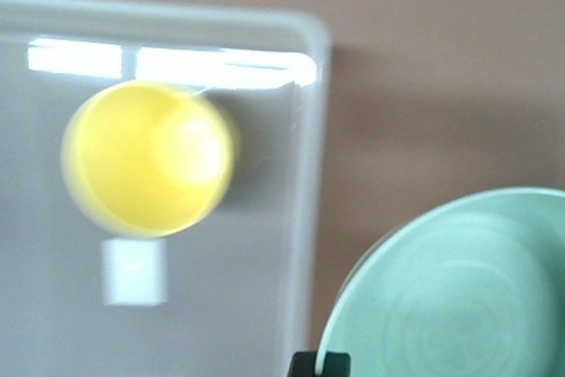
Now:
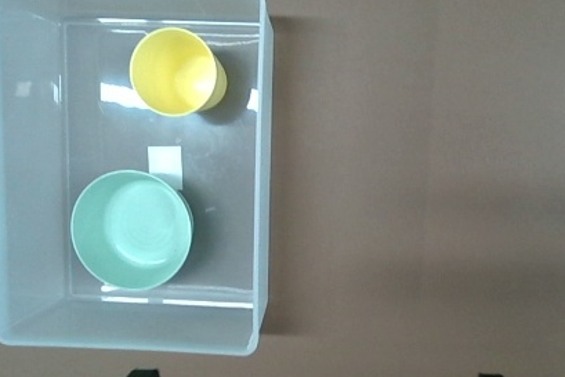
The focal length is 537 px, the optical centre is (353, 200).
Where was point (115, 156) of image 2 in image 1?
[55, 251]
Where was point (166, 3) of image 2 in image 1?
[139, 27]
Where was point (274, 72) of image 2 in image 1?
[312, 134]
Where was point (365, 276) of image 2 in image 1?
out of view
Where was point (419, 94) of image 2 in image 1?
[536, 179]
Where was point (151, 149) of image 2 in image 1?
[113, 243]
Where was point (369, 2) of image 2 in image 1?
[472, 30]
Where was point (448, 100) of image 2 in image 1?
out of view
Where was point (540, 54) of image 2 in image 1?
out of view
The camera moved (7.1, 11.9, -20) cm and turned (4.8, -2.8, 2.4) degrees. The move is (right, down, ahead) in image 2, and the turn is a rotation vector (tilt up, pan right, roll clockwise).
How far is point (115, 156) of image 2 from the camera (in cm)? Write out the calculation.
Match in image 1: (55, 251)
Lens distortion: small
Corrected for the turn = (55, 251) rotated by (-4.8, 2.8, -2.4) degrees = (88, 307)
Shift in y = 307 - 156 = 151 px
Pixels from centre = 307 - 200 = 107 px
Depth = (focal length × move down - pixels from centre × move ahead) / shift = (537 × 11.9 - 107 × (-20)) / 151 = (6390.3 - (-2140)) / 151 = 8530.3 / 151 = 56.5 cm
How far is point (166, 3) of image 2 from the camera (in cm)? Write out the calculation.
Match in image 1: (139, 27)
Lens distortion: small
Corrected for the turn = (139, 27) rotated by (-4.8, 2.8, -2.4) degrees = (167, 86)
Shift in y = 86 - 3 = 83 px
Pixels from centre = 86 - 200 = -114 px
Depth = (focal length × move down - pixels from centre × move ahead) / shift = (537 × 11.9 - (-114) × (-20)) / 83 = (6390.3 - 2280) / 83 = 4110.3 / 83 = 49.5 cm
